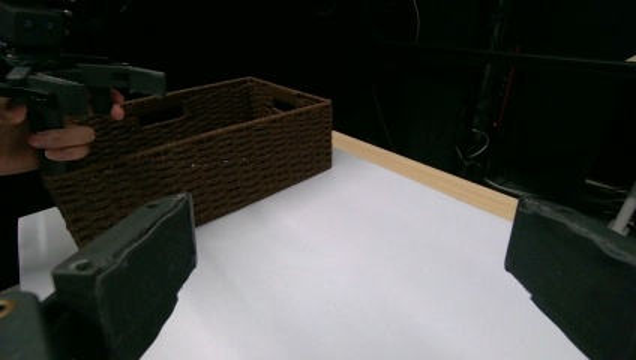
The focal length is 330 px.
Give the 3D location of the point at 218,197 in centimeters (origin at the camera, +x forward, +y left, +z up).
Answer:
(44.4, 13.5, -2.4)

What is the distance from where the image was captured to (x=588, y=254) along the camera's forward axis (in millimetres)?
67

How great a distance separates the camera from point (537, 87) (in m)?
1.38

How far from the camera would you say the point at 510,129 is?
1569 millimetres

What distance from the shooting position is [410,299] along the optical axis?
32.6cm

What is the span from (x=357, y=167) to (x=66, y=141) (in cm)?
41.1

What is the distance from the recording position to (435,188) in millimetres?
537

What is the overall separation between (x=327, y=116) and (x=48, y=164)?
363 mm

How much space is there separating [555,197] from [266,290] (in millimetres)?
1507

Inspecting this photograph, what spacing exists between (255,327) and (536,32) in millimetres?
1694

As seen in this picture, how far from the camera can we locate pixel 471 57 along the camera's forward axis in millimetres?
1043

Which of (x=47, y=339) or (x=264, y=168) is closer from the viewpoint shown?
(x=47, y=339)

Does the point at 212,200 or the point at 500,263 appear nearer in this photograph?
the point at 500,263

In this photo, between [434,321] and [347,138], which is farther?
[347,138]

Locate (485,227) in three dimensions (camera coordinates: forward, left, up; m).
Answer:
(0.415, -0.214, -0.061)

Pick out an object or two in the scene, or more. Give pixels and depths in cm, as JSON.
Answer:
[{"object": "basket", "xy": [225, 158], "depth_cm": 43.2}]

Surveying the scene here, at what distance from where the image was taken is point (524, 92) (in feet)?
4.77

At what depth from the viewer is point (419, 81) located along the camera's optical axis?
1.45 metres
